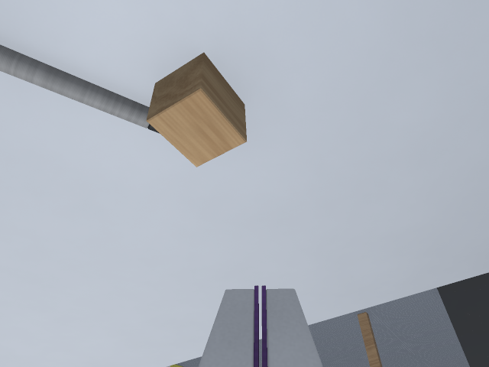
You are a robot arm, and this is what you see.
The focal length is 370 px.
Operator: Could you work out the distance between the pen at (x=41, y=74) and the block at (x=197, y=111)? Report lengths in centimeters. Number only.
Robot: 7.5
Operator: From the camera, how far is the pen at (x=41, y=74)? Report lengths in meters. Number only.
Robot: 0.172
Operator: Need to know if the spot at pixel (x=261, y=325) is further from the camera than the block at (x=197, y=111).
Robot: Yes.
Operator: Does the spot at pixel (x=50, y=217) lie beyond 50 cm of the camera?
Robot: No.
